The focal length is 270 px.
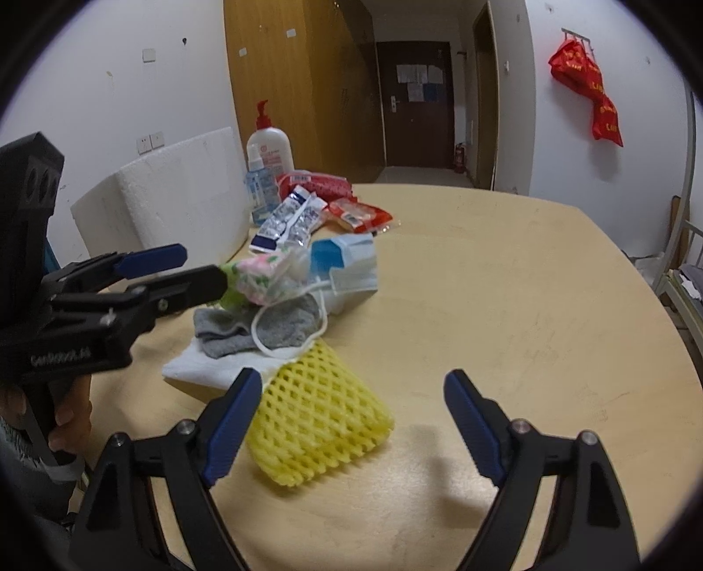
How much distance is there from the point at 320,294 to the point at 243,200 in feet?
0.775

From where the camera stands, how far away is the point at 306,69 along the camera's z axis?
3.777 feet

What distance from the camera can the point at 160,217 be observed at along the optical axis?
19.5 cm

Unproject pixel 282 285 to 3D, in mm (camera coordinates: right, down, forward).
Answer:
(-42, -8, 159)

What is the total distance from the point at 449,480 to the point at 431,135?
4.157 meters

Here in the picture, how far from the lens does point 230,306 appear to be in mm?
180

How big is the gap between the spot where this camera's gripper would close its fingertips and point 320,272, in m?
0.068

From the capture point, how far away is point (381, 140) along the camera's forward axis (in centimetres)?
334.9

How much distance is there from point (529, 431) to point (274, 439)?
0.339 ft

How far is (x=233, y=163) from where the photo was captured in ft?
0.936

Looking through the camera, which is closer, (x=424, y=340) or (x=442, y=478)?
(x=442, y=478)

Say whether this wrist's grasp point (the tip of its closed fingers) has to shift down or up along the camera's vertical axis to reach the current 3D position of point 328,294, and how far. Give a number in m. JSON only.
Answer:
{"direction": "up", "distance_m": 0.039}

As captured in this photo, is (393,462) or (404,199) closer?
(393,462)

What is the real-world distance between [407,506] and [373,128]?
3482 mm

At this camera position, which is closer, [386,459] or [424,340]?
[386,459]

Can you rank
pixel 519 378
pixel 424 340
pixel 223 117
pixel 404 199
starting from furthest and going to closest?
pixel 223 117
pixel 404 199
pixel 424 340
pixel 519 378

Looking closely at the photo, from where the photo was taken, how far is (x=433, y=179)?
3.065 meters

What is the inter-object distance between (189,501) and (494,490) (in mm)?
137

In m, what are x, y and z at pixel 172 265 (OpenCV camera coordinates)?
(-0.136, -0.025, 0.170)

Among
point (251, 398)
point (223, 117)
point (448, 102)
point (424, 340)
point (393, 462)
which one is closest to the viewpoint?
point (251, 398)

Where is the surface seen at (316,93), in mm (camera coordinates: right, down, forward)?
(-223, -1266, 1293)

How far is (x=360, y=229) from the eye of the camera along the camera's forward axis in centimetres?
31.4

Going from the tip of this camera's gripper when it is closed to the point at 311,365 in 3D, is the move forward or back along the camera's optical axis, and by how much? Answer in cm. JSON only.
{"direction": "forward", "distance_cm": 2.8}

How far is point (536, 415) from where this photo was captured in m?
0.127

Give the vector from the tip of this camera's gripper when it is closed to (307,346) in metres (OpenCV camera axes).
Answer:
(-0.029, -0.007, 0.035)

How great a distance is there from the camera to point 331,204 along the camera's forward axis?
33.7cm

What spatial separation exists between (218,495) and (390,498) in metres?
0.096
